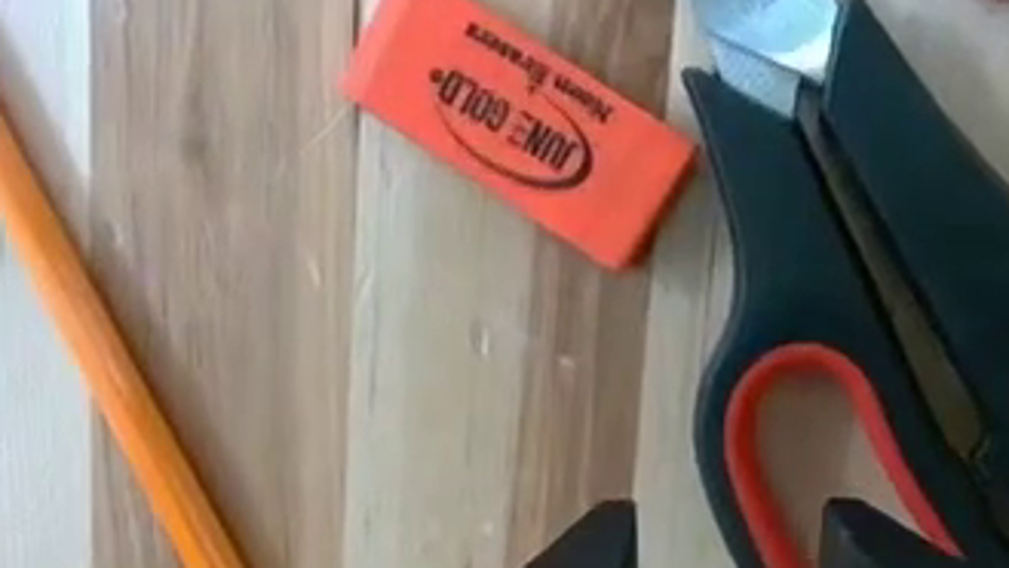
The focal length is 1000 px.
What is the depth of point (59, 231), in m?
0.151
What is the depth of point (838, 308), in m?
0.121
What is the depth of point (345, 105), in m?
0.142
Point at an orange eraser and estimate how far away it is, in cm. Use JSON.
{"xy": [519, 112], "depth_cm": 12.9}
